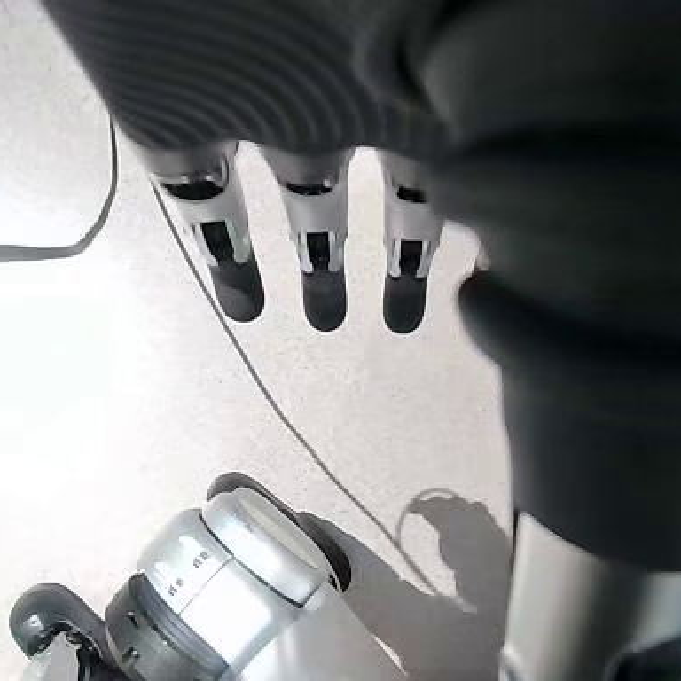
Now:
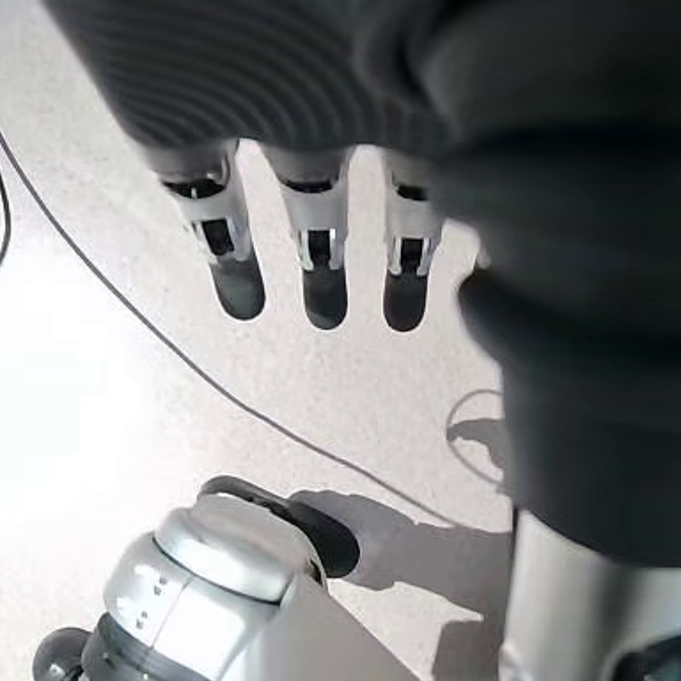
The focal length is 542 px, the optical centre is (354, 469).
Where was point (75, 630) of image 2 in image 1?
[62, 587]
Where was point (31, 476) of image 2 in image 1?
[57, 428]
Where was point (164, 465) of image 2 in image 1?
[187, 449]
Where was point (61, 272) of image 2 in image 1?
[140, 248]
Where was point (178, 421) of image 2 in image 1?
[211, 410]
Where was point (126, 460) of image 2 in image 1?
[153, 435]
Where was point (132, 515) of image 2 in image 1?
[143, 489]
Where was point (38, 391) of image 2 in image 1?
[88, 350]
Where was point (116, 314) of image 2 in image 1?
[180, 299]
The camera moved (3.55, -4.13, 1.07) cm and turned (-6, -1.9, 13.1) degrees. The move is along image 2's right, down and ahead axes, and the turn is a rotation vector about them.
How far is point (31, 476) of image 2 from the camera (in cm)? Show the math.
Match in image 1: (57, 428)
Lens distortion: small
Without the rotation = (57, 428) rotated by (6, 1.9, -13.1) degrees = (70, 438)
Shift in x = 70 - 31 = 39 px
Pixels from centre = 70 - 354 = -284 px
Depth = (focal length * move right - pixels from centre * move ahead) / shift = (542 * 3.55 - (-284) * 1.07) / 39 = (1924.1 - (-303.88)) / 39 = 2227.98 / 39 = 57.1 cm
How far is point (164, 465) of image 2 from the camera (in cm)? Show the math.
Match in image 1: (187, 449)
Lens distortion: small
Without the rotation = (187, 449) rotated by (6, 1.9, -13.1) degrees = (199, 429)
Shift in y = 429 - 465 = -36 px
Pixels from centre = 429 - 469 = -40 px
Depth = (focal length * move down - pixels from centre * move ahead) / shift = (542 * (-4.13) - (-40) * 1.07) / (-36) = (-2238.46 - (-42.8)) / (-36) = -2195.66 / (-36) = 61.0 cm
